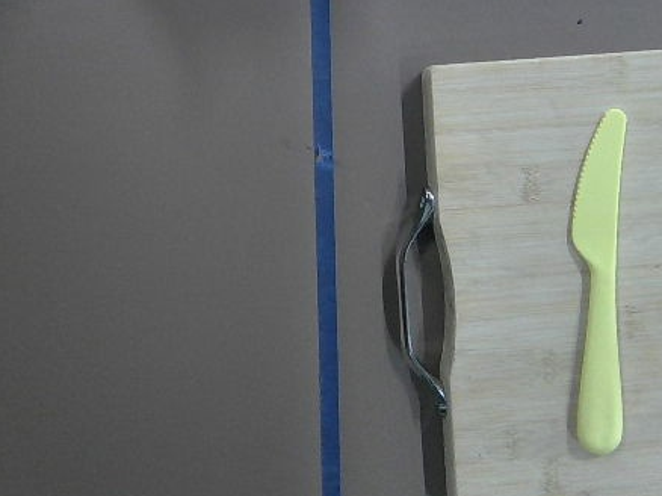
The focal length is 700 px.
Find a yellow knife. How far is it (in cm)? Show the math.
Pixel: (599, 179)
Opposite edges: (595, 452), (599, 123)
Size in pixels = √((599 - 595)² + (452 - 123)²) = 329 px
Physical size ≈ 16.9 cm
Distance = focal length × physical size / size in pixels = 700 × 16.9 / 329 = 36.0 cm
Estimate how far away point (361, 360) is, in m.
0.369
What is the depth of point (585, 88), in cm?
35.8
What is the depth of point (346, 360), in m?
0.369
